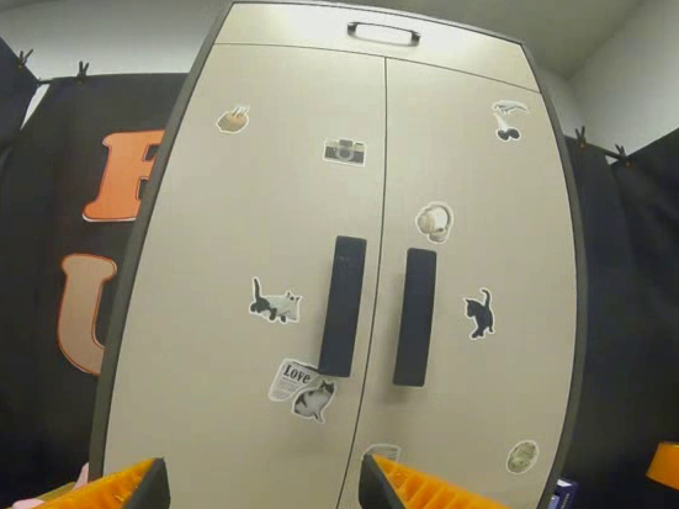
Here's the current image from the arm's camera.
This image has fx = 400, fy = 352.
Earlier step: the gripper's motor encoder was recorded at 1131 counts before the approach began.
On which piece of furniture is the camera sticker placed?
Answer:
On the cabinet
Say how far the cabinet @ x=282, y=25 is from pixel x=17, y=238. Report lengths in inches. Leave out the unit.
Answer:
34.0
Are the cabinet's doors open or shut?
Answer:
The cabinet's doors are shut.
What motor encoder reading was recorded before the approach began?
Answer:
1131 counts
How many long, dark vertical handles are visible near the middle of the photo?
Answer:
There are two long, dark vertical handles.
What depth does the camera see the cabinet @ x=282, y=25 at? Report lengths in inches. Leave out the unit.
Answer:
20.6
